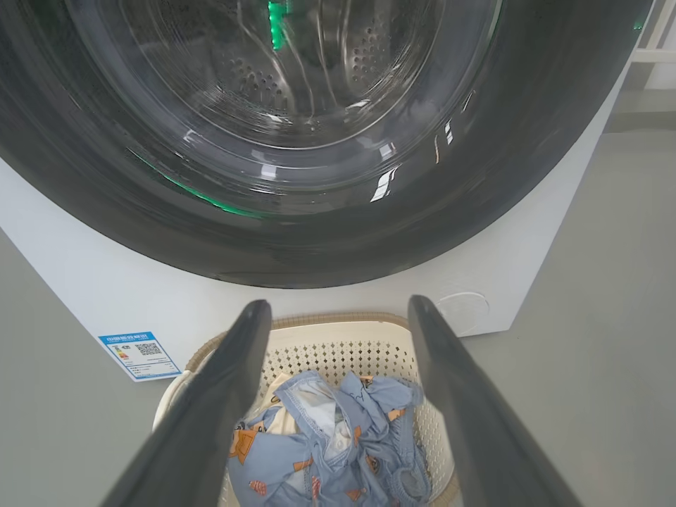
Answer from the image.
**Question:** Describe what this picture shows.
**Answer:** A gripper's two dark fingers reach over a cream basket of blue patterned clothing on a grey floor, in front of a white washing machine with a round dark door.

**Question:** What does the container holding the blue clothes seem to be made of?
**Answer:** It seems to be made of plastic.

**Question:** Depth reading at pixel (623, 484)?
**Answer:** about 40.1cm

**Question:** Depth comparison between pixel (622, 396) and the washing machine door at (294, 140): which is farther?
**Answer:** pixel (622, 396)

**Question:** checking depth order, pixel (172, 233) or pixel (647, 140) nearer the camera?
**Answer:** pixel (172, 233)

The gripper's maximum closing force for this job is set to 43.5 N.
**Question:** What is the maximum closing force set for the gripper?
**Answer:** The maximum closing force is set to 43.5 N.

